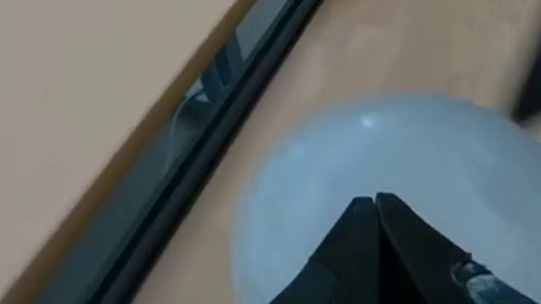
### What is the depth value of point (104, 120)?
387 millimeters

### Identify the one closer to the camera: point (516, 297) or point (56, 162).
point (516, 297)

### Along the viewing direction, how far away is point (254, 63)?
378 millimeters

